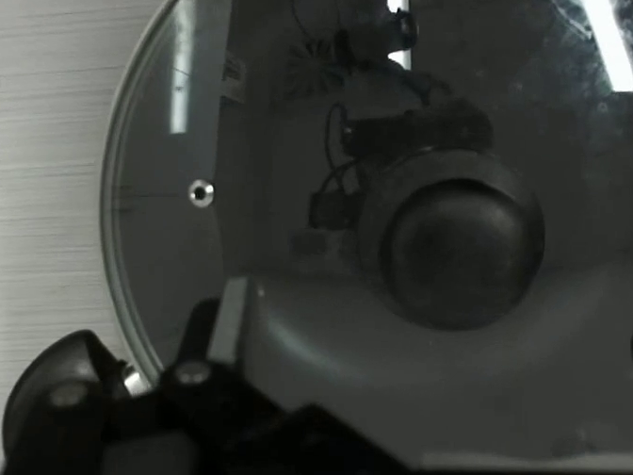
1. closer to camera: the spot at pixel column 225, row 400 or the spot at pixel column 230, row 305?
Comparing the spot at pixel column 225, row 400 with the spot at pixel column 230, row 305, the nearer to the camera is the spot at pixel column 225, row 400.
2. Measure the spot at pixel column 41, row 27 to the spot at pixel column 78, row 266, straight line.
The Euclidean distance from the spot at pixel column 41, row 27 to the spot at pixel column 78, row 266 measures 13.0 centimeters.
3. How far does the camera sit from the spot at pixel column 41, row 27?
The camera sees the spot at pixel column 41, row 27 at a depth of 36.6 centimeters.
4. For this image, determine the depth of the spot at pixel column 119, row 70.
The spot at pixel column 119, row 70 is at a depth of 36.9 centimeters.
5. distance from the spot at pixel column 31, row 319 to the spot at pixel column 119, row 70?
The spot at pixel column 31, row 319 and the spot at pixel column 119, row 70 are 15.0 centimeters apart.
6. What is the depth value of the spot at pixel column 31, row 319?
The range from the camera to the spot at pixel column 31, row 319 is 39.4 centimeters.
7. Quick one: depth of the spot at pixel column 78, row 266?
Measured from the camera, the spot at pixel column 78, row 266 is 38.7 centimeters away.
